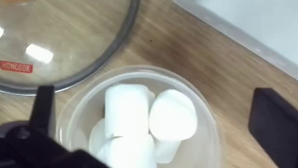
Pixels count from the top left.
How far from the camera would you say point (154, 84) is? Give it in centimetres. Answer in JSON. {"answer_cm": 21.5}
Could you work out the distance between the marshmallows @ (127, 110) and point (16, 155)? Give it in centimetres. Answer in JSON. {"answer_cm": 10.6}
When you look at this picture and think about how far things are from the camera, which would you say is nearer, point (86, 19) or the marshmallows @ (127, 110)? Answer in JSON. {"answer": "marshmallows @ (127, 110)"}
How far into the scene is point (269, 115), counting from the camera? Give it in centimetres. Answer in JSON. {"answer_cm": 15.6}
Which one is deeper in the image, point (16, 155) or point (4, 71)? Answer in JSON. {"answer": "point (4, 71)"}
